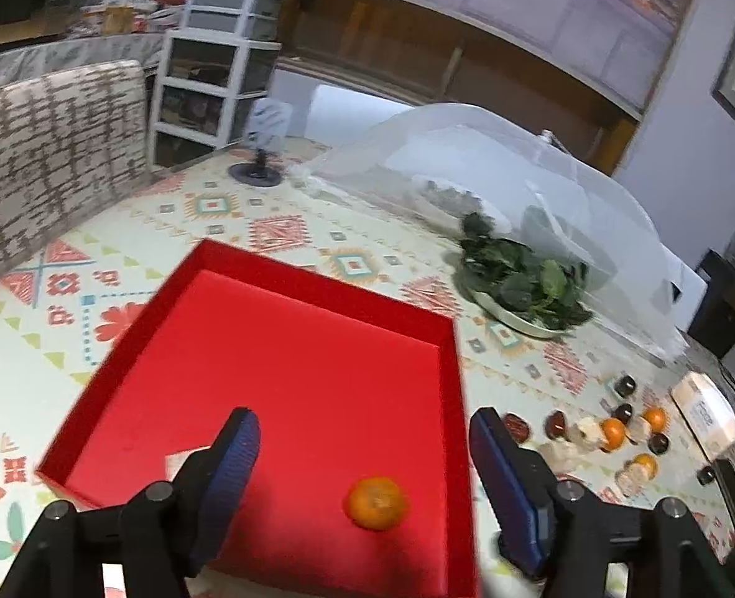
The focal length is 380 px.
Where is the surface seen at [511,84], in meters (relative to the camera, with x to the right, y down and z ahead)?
(0.592, -0.890, 1.319)

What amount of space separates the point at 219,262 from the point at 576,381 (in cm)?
40.6

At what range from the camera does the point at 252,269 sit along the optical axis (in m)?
0.319

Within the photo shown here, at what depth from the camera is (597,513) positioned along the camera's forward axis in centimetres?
6.2

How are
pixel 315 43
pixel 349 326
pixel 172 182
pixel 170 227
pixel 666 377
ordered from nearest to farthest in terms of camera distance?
1. pixel 349 326
2. pixel 170 227
3. pixel 172 182
4. pixel 666 377
5. pixel 315 43

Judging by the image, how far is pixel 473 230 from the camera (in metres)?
0.460

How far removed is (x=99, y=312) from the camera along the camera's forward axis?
248 millimetres

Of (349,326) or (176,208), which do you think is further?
(176,208)

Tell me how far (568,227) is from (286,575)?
2.114ft

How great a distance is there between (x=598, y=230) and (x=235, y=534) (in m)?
0.655

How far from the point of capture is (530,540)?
63 mm

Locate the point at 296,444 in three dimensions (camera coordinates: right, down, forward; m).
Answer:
(-0.045, 0.092, 0.228)

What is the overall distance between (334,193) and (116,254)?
0.314 m

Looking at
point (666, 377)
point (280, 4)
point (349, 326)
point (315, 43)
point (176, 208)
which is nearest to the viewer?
point (349, 326)

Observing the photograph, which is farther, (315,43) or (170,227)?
(315,43)

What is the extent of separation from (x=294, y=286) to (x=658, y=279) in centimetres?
58.7

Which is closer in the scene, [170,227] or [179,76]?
[170,227]

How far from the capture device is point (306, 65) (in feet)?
4.610

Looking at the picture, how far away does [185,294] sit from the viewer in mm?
293

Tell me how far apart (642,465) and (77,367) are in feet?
1.601

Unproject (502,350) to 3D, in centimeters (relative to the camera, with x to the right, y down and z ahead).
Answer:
(14.5, 5.5, 39.0)

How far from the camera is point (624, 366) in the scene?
1.536 ft

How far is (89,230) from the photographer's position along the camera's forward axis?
313 mm
